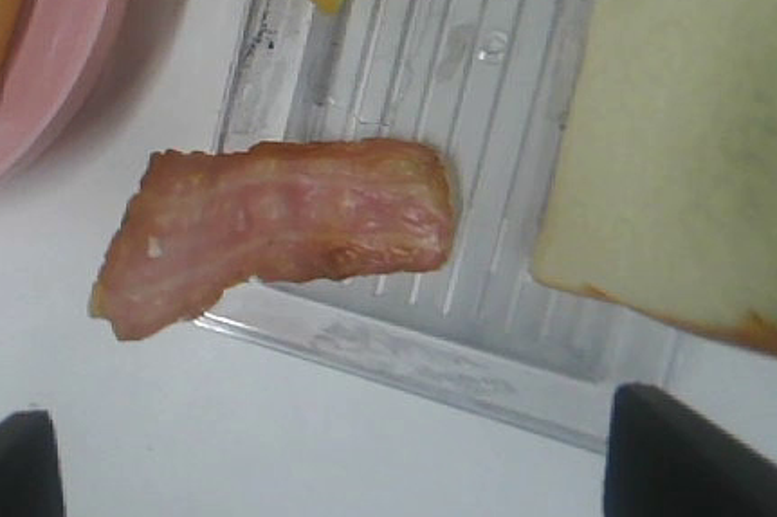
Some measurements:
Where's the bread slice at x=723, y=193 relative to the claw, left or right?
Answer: right
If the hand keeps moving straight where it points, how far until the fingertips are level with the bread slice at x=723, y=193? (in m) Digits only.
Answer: 0.076
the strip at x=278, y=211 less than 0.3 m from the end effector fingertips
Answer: yes
